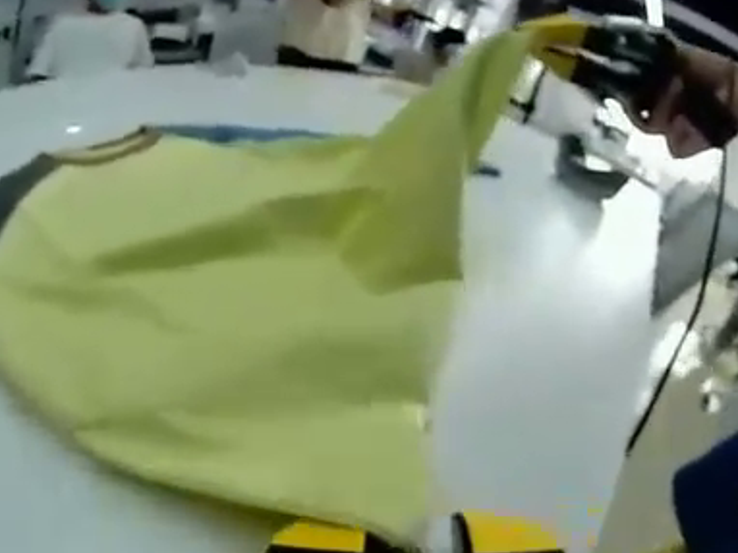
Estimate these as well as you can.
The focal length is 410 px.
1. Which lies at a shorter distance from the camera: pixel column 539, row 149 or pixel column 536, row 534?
pixel column 536, row 534
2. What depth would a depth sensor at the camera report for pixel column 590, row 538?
12.3 cm
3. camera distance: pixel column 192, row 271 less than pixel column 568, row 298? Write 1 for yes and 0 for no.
1
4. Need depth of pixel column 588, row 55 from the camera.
23.4 cm
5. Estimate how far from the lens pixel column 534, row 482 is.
14.5 cm
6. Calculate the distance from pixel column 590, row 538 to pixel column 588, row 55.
29.7 cm
